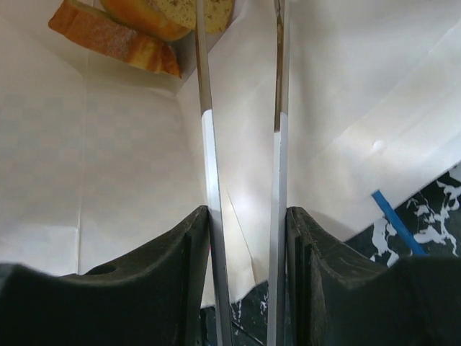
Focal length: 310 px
Would you need to subtract from the long glazed loaf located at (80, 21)'s x-coordinate to reach the centre's x?
A. yes
B. no
B
Which half of the picture would contain the part of the paper bag located at (379, 126), left or right, after a flip that keeps the left and right edges where they are?
A. right
B. left
A
Suppose the right side of the image were blacked out. Would the long glazed loaf be hidden?
A. yes
B. no
B
Which side of the paper bag located at (379, 126) would you tap to send it toward the middle of the picture, right or left?
A. left
B. right
B
